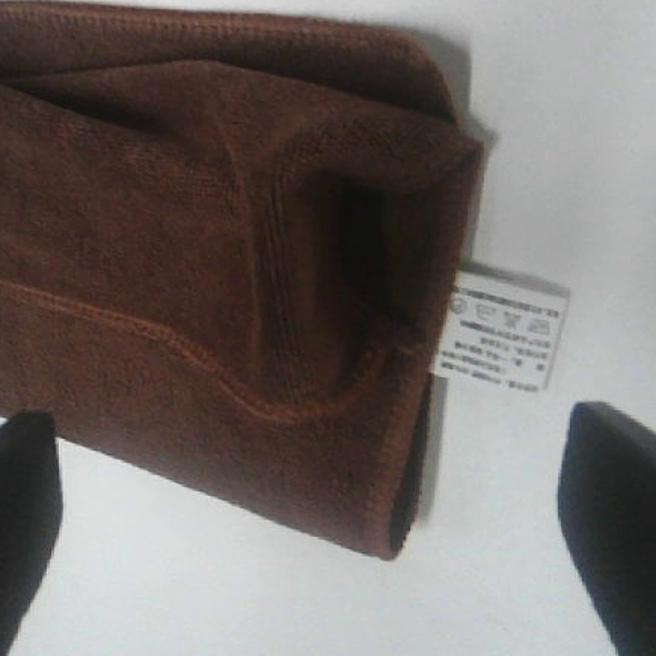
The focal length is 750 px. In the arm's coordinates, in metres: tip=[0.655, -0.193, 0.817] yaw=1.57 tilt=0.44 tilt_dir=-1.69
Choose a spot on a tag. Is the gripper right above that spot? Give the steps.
Tag: at (499, 328)
Spot straight below the gripper: (416, 324)
Gap right in the picture ≈ 0.018 m
Gap up in the picture ≈ 0.000 m
Picture right, in the arm's axes = (cos(yaw), sin(yaw)) = (cos(1.57), sin(1.57)) = (0.001, 1.000)
Picture up, in the arm's axes = (-sin(yaw), cos(yaw)) = (-1.000, 0.001)
Move = gap right × picture right + gap up × picture up = 0.018 × (0.001, 1.000) + 0.000 × (-1.000, 0.001) = (0.000, 0.018) m
Goal = tip + move = (0.655, -0.193) + (0.000, 0.018) = (0.655, -0.175) m
Distance to move = √(0.000² + 0.018²) = 0.018 m
Lined up (within 0.02 m)? 0.018 < 0.02, so yes
